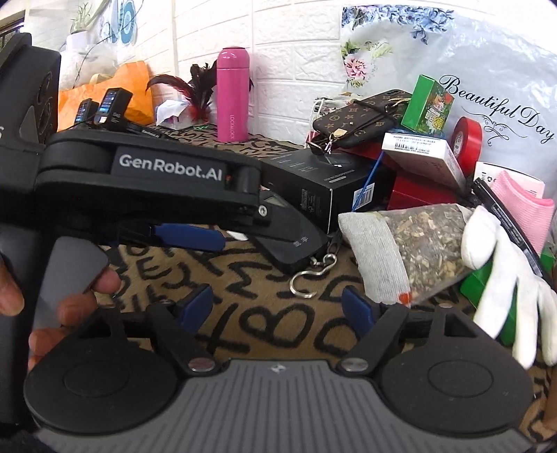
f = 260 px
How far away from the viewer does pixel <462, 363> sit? around 4.7 cm
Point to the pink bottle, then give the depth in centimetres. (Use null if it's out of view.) <233, 94>, 44.5 cm
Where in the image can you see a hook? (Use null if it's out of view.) <293, 284>
